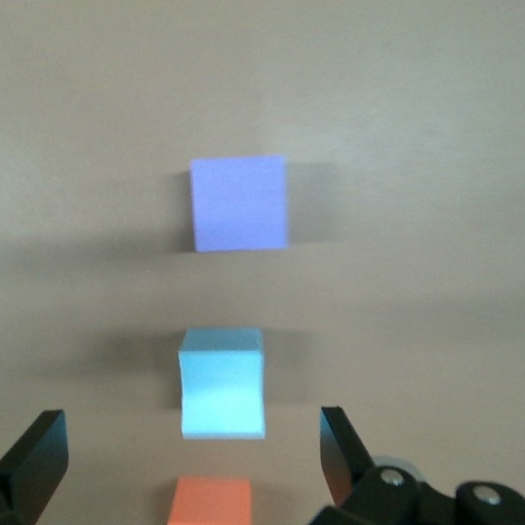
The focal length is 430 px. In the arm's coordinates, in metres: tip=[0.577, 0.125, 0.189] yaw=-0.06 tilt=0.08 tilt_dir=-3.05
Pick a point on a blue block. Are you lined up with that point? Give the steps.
Blue block: at (221, 358)
Where the gripper would land: (224, 304)
Gap right in the picture ~ 0.001 m
Gap up in the picture ~ -0.022 m
Picture right, in the arm's axes = (cos(yaw), sin(yaw)) = (cos(-0.06), sin(-0.06)) = (0.998, -0.060)
Picture up, in the arm's axes = (-sin(yaw), cos(yaw)) = (0.060, 0.998)
Move = gap right * picture right + gap up * picture up = 0.001 * (0.998, -0.060) + (-0.022) * (0.060, 0.998) = (0.000, -0.022) m
Target = tip + move = (0.577, 0.125) + (0.000, -0.022) = (0.577, 0.103) m
Length of the move = sqrt(0.000**2 + (-0.022)**2) = 0.022 m
Lined up (within 0.02 m)? 0.022 >= 0.02, so no
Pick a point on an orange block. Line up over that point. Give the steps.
Orange block: at (205, 502)
Where the gripper would land: (224, 304)
Gap right in the picture ~ -0.016 m
Gap up in the picture ~ -0.161 m
Picture right, in the arm's axes = (cos(yaw), sin(yaw)) = (cos(-0.06), sin(-0.06)) = (0.998, -0.060)
Picture up, in the arm's axes = (-sin(yaw), cos(yaw)) = (0.060, 0.998)
Move = gap right * picture right + gap up * picture up = -0.016 * (0.998, -0.060) + (-0.161) * (0.060, 0.998) = (-0.026, -0.160) m
Target = tip + move = (0.577, 0.125) + (-0.026, -0.160) = (0.551, -0.035) m
Length of the move = sqrt((-0.026)**2 + (-0.160)**2) = 0.162 m
Lined up to begin with (within 0.02 m)? 0.162 >= 0.02, so no
